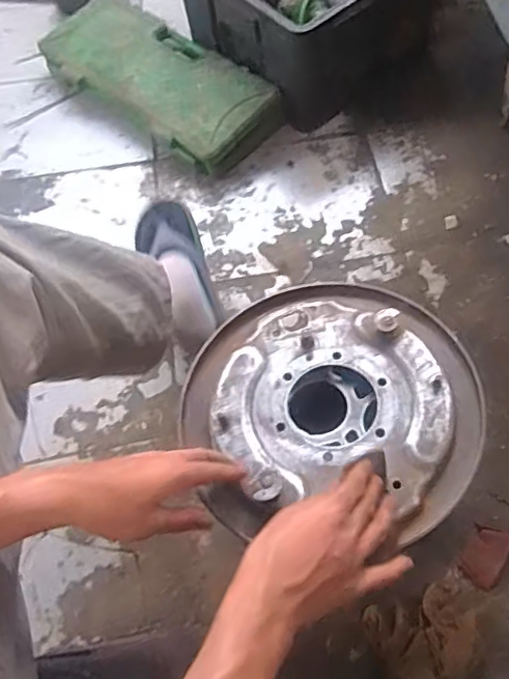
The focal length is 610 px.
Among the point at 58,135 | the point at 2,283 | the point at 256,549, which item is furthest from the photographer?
the point at 58,135

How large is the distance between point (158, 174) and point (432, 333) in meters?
0.714

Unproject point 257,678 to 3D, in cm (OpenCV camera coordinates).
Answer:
(0.5, 21.0, 38.0)

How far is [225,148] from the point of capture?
1147 millimetres

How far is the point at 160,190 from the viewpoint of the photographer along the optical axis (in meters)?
1.172

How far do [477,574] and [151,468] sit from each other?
1.633 feet

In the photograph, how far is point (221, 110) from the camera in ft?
3.791

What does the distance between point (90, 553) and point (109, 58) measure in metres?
0.909

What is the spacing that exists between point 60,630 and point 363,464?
51.0 centimetres

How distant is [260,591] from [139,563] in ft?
1.536

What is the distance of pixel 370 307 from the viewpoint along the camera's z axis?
68.5cm

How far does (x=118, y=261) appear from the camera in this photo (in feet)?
2.428

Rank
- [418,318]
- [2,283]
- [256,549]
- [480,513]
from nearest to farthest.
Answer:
1. [256,549]
2. [2,283]
3. [418,318]
4. [480,513]

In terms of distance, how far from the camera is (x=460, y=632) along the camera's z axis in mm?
682

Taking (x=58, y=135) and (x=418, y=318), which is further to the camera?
(x=58, y=135)

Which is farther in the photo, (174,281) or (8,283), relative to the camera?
(174,281)

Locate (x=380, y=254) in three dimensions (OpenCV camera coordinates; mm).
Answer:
(226, -145, 1037)

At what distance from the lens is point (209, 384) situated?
0.673 meters

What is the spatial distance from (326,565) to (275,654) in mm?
69

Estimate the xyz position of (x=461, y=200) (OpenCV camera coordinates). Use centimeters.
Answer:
(38.5, -25.3, 107.5)

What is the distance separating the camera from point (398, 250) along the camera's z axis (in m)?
1.036

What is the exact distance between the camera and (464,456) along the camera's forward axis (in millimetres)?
568
